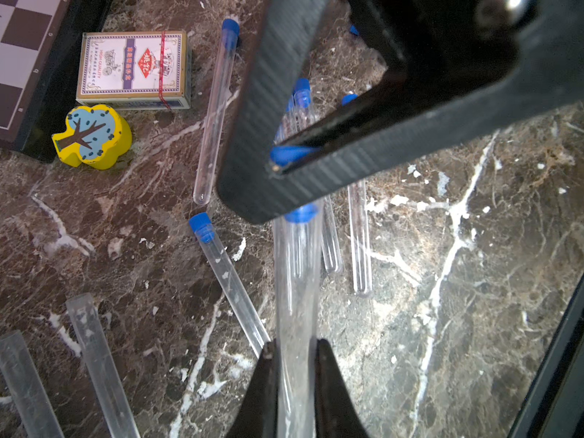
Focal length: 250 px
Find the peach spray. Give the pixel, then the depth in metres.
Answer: Not found.
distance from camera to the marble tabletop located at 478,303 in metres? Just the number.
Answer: 0.205
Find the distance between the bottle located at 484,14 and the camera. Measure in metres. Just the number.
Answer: Bottle not found.
